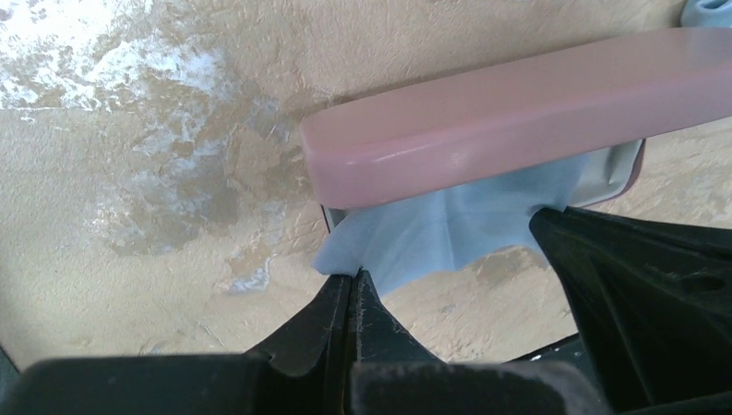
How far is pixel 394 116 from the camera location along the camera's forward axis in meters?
0.113

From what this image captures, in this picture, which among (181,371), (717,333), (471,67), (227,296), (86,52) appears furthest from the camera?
(227,296)

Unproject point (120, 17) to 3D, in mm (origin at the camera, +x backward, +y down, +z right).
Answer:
(-137, -66, -85)

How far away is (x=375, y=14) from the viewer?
15.4 cm

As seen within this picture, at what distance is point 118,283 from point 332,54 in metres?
0.141

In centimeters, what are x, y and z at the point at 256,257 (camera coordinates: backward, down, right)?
(-19.2, 2.4, -5.3)

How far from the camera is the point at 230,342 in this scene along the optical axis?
8.38 inches

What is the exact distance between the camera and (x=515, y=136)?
0.095m

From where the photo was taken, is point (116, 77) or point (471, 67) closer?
point (116, 77)

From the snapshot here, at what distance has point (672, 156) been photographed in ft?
0.719

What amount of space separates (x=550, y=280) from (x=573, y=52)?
0.471ft

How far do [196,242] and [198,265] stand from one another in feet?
0.042

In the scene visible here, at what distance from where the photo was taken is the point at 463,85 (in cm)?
13.5

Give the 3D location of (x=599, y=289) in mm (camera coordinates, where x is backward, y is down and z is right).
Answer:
(-138, 29, 83)

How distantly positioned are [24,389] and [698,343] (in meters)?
0.135

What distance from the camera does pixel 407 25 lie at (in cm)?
15.8

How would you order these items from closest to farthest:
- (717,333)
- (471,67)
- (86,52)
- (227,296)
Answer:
(717,333) < (86,52) < (471,67) < (227,296)

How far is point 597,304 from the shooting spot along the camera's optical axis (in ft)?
0.466

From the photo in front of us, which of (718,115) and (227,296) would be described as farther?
(227,296)

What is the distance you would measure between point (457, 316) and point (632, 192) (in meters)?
0.126

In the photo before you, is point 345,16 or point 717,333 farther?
point 345,16

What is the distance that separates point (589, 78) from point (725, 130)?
176mm

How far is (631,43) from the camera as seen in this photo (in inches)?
5.91
